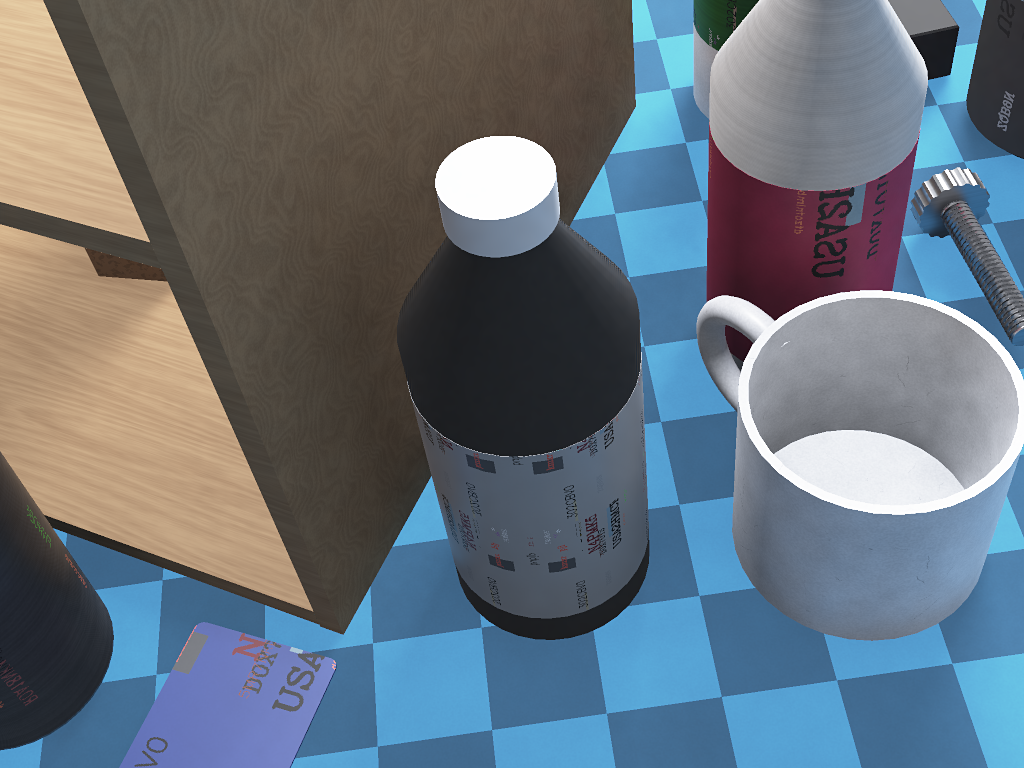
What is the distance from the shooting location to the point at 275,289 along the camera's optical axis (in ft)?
1.18

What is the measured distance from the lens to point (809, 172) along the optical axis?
1.358 ft

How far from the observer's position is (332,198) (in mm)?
374

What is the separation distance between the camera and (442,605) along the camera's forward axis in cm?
46.4

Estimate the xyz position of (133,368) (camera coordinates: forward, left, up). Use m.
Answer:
(0.534, 0.149, 0.006)

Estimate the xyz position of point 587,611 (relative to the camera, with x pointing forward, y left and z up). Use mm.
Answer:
(441, -25, -74)

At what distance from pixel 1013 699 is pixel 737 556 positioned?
98mm

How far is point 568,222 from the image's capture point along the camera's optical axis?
0.57 meters

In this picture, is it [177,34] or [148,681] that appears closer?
[177,34]

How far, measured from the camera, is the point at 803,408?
473mm

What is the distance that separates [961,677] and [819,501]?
9.0 centimetres

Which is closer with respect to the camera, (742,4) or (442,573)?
(442,573)

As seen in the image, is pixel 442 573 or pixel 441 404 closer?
pixel 441 404

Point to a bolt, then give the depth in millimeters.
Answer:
[958,219], 525 millimeters

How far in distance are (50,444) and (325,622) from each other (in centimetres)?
13.7

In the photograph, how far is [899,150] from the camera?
1.370 feet

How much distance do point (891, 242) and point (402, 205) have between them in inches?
6.49

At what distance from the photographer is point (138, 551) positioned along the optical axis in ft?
1.58
